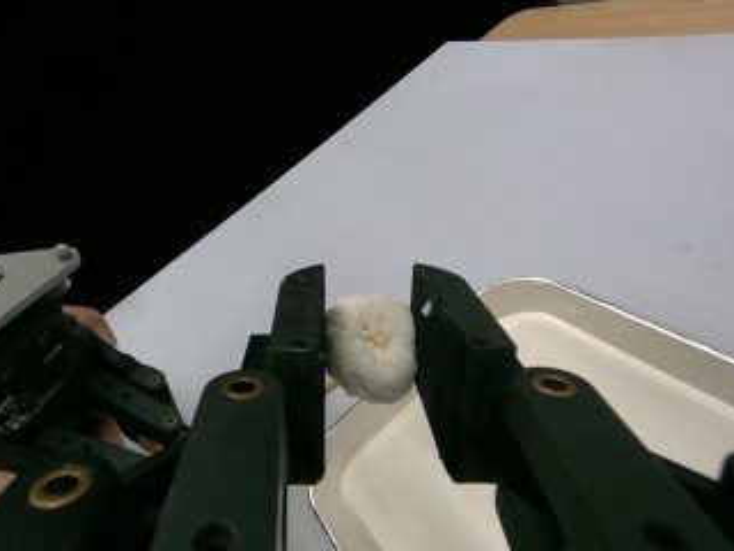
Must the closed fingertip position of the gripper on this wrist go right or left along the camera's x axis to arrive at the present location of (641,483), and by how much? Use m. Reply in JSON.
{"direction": "right", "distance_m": 0.029}

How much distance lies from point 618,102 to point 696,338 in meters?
0.199

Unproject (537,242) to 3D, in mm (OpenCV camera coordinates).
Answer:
(96, -19, 291)

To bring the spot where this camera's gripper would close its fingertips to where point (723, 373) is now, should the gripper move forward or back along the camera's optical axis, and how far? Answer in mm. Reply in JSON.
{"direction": "forward", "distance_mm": 72}

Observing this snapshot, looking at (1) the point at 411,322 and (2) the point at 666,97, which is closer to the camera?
(1) the point at 411,322

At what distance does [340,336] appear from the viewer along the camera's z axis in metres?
0.093

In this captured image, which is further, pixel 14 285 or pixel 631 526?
pixel 14 285

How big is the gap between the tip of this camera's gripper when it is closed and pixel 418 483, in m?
0.139

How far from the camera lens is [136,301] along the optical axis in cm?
48.8

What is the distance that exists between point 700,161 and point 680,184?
0.019 meters

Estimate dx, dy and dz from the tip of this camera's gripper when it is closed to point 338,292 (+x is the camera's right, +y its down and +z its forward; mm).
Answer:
(-20, 5, 232)

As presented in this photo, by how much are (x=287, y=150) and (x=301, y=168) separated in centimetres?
68.9

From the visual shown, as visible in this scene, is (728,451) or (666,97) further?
(666,97)

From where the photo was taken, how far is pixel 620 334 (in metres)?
0.217

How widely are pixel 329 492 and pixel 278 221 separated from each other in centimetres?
28.7

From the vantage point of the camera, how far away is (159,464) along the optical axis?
0.206ft

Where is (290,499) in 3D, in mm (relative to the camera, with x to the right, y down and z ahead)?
(-39, 112, 246)

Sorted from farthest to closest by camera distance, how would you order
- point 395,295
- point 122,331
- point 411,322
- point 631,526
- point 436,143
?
point 122,331
point 436,143
point 395,295
point 411,322
point 631,526

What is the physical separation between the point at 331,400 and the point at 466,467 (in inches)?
8.03

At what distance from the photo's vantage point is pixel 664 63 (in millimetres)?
354

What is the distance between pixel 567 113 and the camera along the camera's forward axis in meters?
0.365

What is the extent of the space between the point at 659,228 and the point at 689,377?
9.1 cm

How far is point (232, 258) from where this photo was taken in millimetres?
455

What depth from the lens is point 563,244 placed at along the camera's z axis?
11.09 inches

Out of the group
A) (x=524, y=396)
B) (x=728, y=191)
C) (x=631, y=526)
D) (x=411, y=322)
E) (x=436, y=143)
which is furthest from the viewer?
(x=436, y=143)

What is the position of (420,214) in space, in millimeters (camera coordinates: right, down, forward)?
(38, -44, 364)

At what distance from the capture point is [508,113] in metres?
0.404
